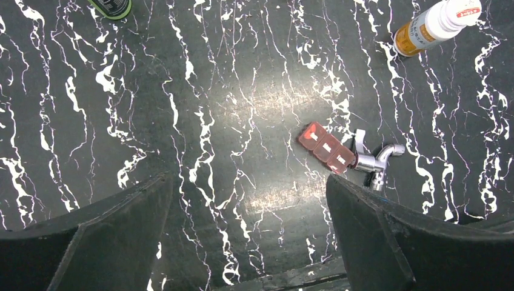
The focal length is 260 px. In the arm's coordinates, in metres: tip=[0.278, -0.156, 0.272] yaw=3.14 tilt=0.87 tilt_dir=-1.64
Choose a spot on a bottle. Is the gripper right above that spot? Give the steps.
Bottle: pixel (437, 24)
Where the gripper would land: (237, 157)
Gap right in the picture ≈ 0.259 m
Gap up in the picture ≈ 0.176 m
Picture right, in the arm's axes = (cos(yaw), sin(yaw)) = (cos(3.14), sin(3.14)) = (-1.000, 0.002)
Picture up, in the arm's axes = (-sin(yaw), cos(yaw)) = (-0.002, -1.000)
Move = gap right × picture right + gap up × picture up = 0.259 × (-1.000, 0.002) + 0.176 × (-0.002, -1.000) = (-0.259, -0.175) m
Goal = tip + move = (0.278, -0.156) + (-0.259, -0.175) = (0.019, -0.331) m
Distance to move = √((-0.259)² + (-0.175)²) = 0.313 m
Lined up (within 0.02 m)? 0.313 ≥ 0.02, so no
